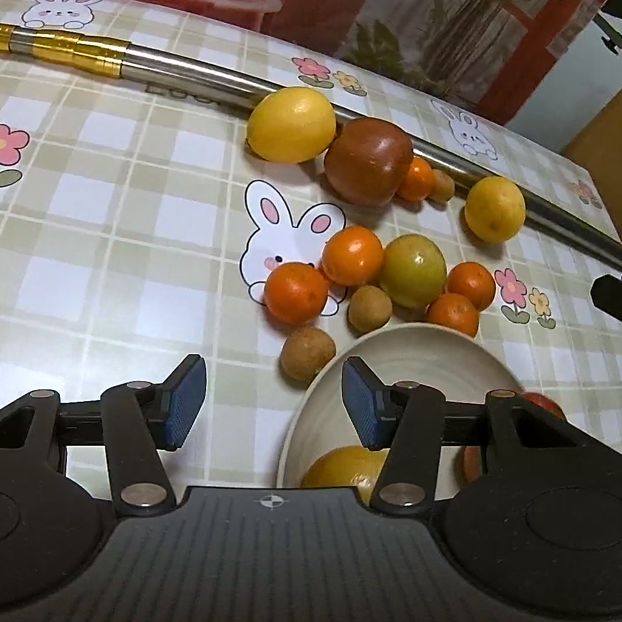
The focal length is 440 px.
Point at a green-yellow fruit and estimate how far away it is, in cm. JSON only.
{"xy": [414, 270], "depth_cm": 25.6}
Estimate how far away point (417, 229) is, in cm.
33.1
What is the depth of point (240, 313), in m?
0.24
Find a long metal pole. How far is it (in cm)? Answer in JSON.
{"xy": [187, 66], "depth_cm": 29.9}
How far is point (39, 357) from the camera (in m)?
0.18
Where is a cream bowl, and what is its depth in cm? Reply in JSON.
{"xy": [404, 351], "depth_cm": 24.5}
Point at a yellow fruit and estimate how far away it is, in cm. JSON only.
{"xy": [342, 465], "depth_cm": 17.0}
